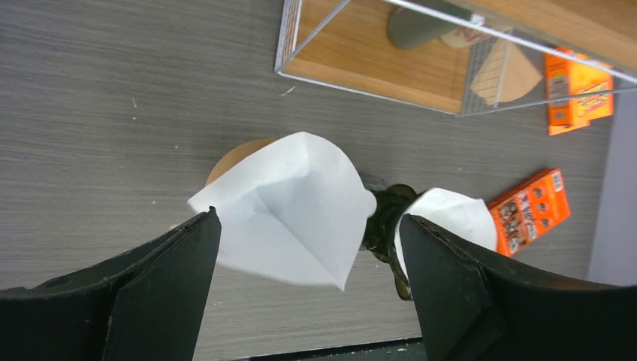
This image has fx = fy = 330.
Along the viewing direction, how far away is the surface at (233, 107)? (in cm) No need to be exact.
41
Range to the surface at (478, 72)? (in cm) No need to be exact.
53
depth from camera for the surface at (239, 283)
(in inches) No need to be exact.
17
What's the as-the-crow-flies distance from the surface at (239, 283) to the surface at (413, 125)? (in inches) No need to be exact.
14
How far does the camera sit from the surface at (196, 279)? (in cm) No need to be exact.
12
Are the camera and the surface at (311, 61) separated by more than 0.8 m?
no
